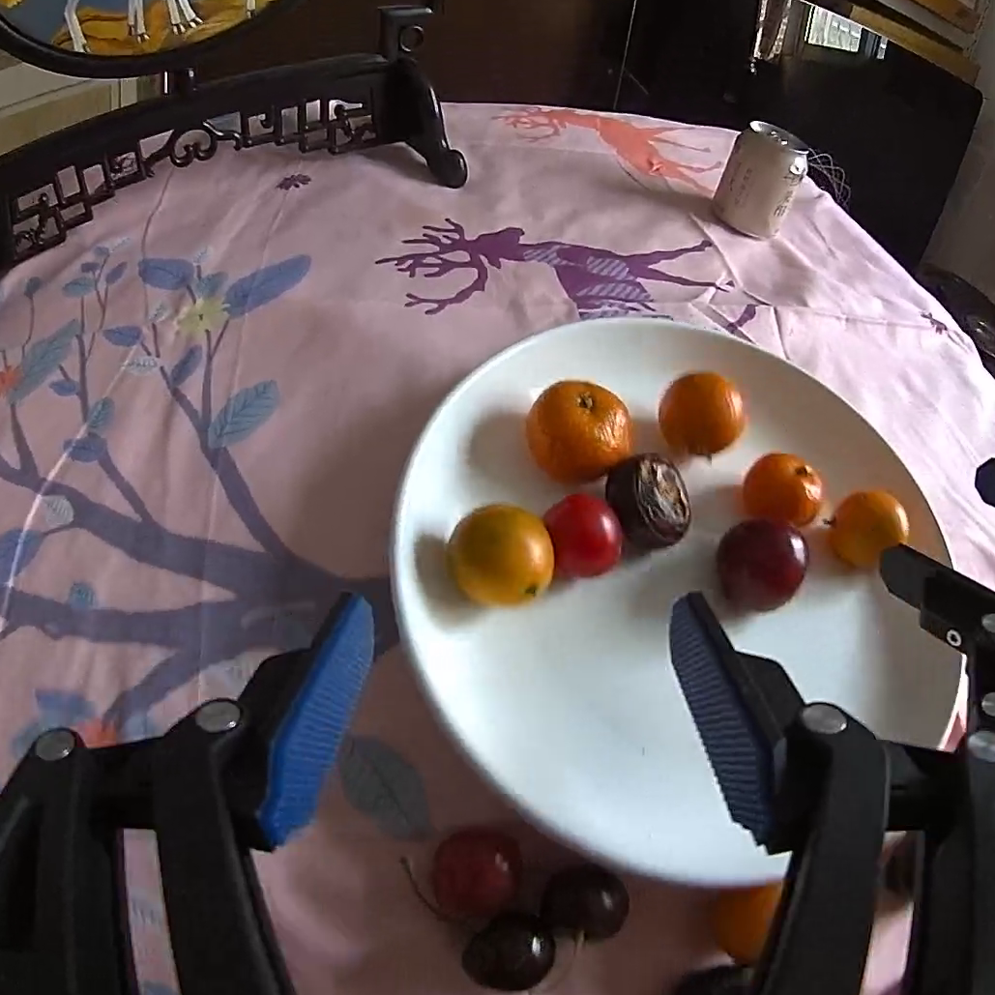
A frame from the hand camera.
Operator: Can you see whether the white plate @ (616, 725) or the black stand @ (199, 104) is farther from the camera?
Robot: The black stand.
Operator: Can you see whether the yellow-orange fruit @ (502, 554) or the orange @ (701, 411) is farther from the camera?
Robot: The orange.
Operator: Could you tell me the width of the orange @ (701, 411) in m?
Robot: 0.041 m.
